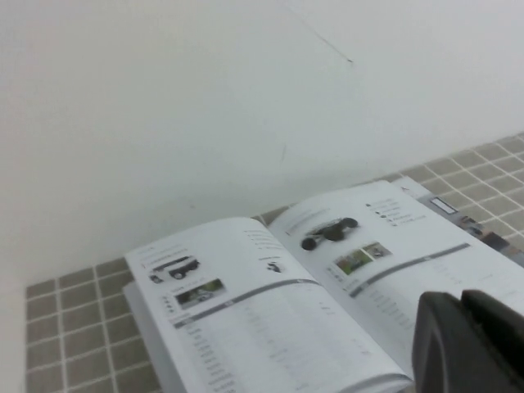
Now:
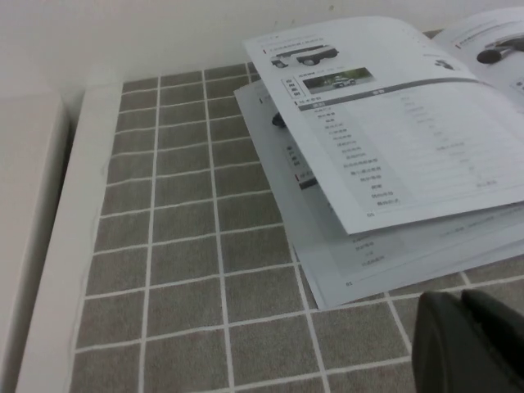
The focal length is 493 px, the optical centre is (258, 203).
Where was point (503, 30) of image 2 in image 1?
[316, 219]
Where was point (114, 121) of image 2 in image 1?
[23, 333]
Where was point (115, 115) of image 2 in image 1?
[23, 326]
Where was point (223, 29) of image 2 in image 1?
[110, 238]
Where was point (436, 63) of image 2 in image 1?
[268, 267]
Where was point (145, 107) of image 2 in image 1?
[48, 314]
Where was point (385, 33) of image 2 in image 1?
[233, 237]
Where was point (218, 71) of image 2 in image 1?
[108, 268]
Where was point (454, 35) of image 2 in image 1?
[285, 222]
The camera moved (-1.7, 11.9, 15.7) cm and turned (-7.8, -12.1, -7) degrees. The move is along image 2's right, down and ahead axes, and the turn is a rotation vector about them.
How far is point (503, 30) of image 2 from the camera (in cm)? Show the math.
Same point in image 1: (316, 219)
Lens distortion: small
With the camera's turn undone = (316, 219) rotated by (7.8, 12.1, 7) degrees = (428, 165)
Disparity in y = 165 - 30 = 135 px
Pixels from centre = 165 - 203 = -38 px
Depth = (focal length * move down - pixels from centre * move ahead) / disparity = (493 * 11.9 - (-38) * 15.7) / 135 = (5866.7 - (-596.6)) / 135 = 6463.3 / 135 = 47.9 cm
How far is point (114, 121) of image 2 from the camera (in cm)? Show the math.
Same point in image 1: (23, 333)
Lens distortion: small
With the camera's turn undone = (23, 333) rotated by (7.8, 12.1, 7) degrees = (136, 236)
Disparity in y = 236 - 121 = 115 px
Pixels from centre = 236 - 203 = 33 px
Depth = (focal length * move down - pixels from centre * move ahead) / disparity = (493 * 11.9 - 33 * 15.7) / 115 = (5866.7 - 518.1) / 115 = 5348.6 / 115 = 46.5 cm
